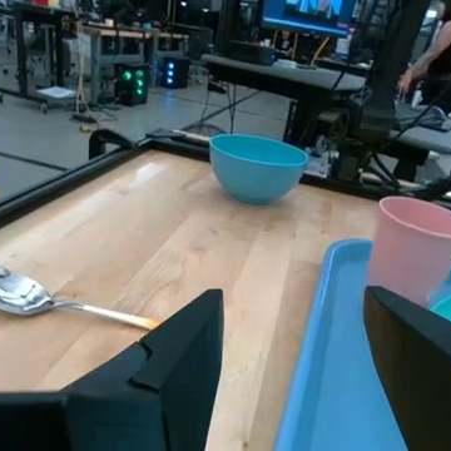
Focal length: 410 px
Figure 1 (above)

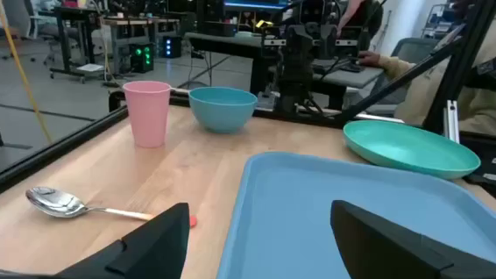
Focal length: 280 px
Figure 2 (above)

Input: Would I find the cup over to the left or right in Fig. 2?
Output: left
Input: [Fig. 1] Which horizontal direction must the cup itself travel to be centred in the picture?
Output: left
